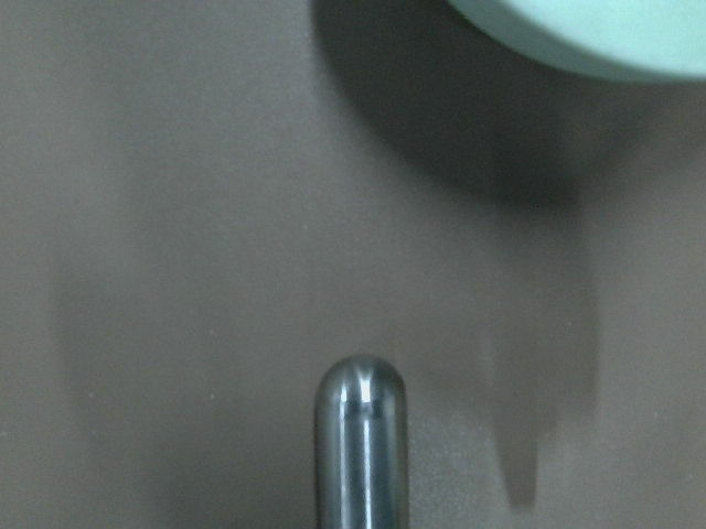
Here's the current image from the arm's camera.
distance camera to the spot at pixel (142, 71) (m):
0.14
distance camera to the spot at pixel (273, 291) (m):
0.15
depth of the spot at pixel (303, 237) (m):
0.15
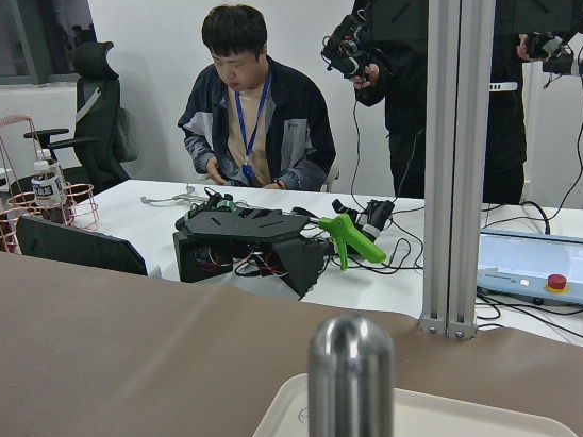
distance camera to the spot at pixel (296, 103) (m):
1.65
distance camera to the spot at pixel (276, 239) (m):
0.91
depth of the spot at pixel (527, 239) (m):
1.00
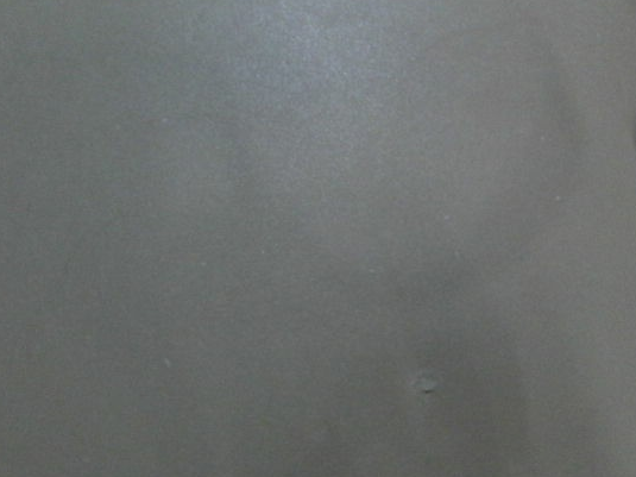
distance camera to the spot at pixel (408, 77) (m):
0.17
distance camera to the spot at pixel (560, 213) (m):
0.17
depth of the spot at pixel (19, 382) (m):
0.16
